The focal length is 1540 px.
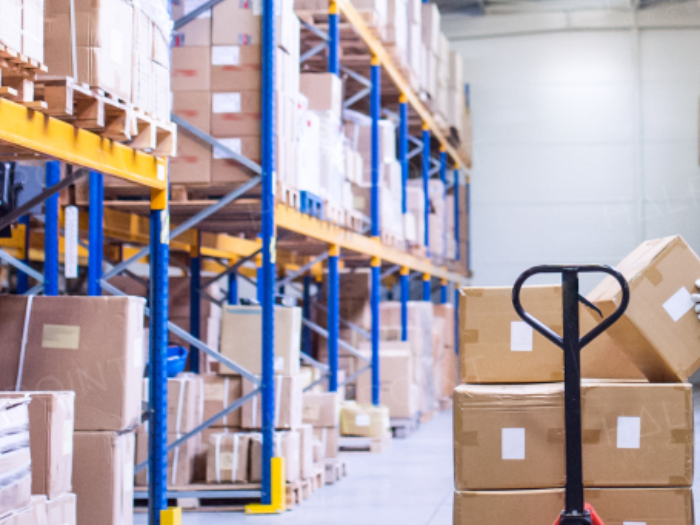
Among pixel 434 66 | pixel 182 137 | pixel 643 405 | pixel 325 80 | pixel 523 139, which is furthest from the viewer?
pixel 523 139

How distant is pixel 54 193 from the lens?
7139 mm

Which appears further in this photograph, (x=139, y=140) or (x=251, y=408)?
(x=251, y=408)

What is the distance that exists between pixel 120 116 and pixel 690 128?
20.4 metres

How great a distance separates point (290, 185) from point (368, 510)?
2.09m

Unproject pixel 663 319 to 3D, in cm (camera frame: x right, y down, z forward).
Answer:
(114, 21, 559)

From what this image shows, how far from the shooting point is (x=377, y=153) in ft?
46.7

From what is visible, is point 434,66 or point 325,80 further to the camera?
point 434,66

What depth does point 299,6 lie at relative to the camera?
12294 mm

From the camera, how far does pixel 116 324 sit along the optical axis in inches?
261

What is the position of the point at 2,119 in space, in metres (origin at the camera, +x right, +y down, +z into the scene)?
(-1.14, -0.48, 5.31)

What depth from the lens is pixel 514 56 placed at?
26385 mm

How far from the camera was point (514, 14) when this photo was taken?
26500 mm

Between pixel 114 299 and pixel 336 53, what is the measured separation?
5.68m

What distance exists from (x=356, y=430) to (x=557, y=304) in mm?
9002

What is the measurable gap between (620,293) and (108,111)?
2213 millimetres

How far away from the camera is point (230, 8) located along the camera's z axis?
31.8 ft

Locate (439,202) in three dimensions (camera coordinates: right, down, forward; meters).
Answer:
(1.19, -0.80, 20.81)

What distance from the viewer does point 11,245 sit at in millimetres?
10550

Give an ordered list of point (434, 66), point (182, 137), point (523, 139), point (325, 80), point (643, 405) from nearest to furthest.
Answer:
1. point (643, 405)
2. point (182, 137)
3. point (325, 80)
4. point (434, 66)
5. point (523, 139)

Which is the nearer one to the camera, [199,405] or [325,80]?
[199,405]

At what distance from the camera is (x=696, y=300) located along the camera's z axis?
5545mm

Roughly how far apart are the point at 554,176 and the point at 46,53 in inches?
805
